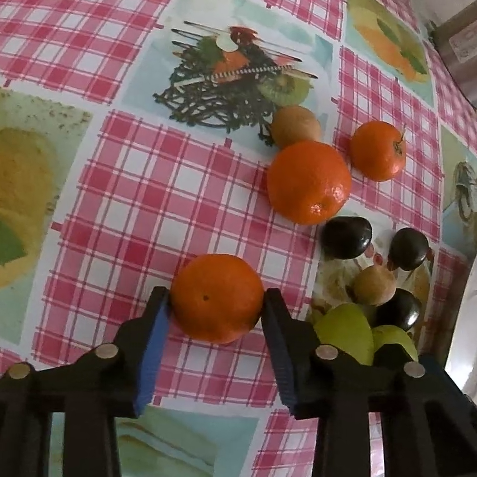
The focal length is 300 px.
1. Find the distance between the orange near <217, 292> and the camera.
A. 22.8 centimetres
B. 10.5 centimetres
B. 10.5 centimetres
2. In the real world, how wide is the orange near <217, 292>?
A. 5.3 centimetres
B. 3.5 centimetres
B. 3.5 centimetres
